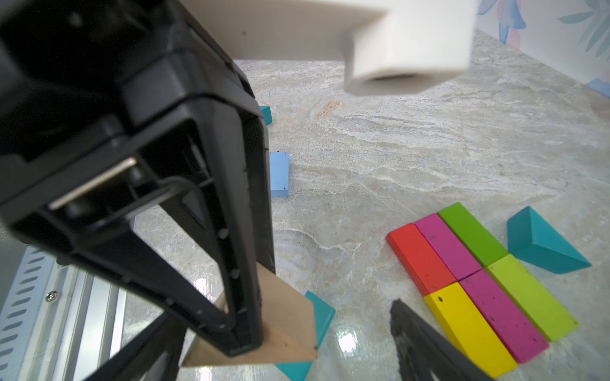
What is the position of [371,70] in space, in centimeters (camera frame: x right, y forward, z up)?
(2.3, 6.1, 3.2)

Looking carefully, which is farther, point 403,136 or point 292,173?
point 403,136

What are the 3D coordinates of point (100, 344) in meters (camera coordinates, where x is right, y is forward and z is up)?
(-0.179, 0.201, -0.136)

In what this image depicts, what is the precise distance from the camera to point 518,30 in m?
0.431

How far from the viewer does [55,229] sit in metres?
0.058

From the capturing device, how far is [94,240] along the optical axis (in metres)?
0.063

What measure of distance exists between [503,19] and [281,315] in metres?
0.698

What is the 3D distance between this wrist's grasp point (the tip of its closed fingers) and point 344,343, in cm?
12.8

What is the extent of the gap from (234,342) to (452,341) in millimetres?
197

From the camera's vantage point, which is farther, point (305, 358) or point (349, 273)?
point (349, 273)

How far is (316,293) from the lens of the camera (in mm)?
211

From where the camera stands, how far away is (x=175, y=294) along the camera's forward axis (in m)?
0.072

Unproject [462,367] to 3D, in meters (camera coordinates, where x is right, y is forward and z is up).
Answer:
(0.048, 0.060, -0.046)

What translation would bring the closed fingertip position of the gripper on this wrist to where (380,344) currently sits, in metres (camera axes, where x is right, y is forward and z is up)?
(0.077, 0.091, -0.075)

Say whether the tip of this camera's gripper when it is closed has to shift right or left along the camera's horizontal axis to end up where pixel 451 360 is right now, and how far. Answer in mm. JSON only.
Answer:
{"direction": "right", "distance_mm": 46}

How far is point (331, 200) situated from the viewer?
0.266 metres

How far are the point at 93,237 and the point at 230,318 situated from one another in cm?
4.8

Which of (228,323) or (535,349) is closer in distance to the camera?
(228,323)

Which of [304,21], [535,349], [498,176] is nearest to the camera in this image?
[304,21]

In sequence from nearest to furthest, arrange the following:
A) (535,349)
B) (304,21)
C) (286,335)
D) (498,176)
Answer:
(304,21)
(286,335)
(535,349)
(498,176)

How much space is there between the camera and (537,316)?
0.177 meters

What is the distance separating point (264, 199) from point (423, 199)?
0.232 metres

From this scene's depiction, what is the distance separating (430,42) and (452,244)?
21.7cm

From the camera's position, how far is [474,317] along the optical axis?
0.588ft

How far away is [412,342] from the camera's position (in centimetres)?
7.9

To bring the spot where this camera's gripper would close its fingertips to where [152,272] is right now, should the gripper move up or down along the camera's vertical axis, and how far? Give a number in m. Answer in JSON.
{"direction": "up", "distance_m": 0.025}

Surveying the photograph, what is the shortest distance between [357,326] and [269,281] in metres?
0.139
